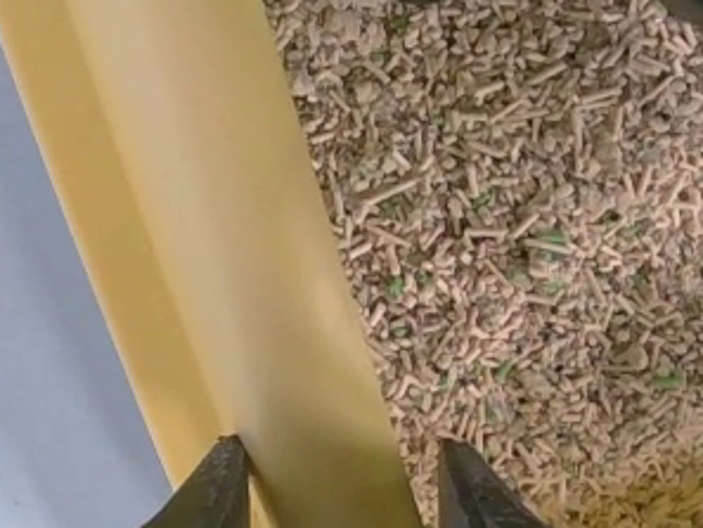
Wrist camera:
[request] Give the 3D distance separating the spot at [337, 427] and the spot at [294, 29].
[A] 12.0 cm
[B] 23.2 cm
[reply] [A]
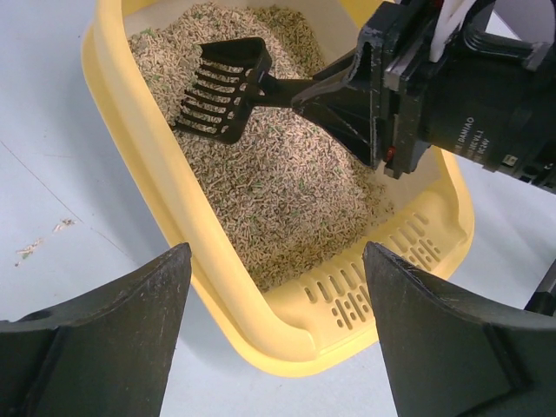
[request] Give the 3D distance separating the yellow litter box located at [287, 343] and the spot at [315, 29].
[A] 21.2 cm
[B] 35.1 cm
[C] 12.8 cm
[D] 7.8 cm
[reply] [B]
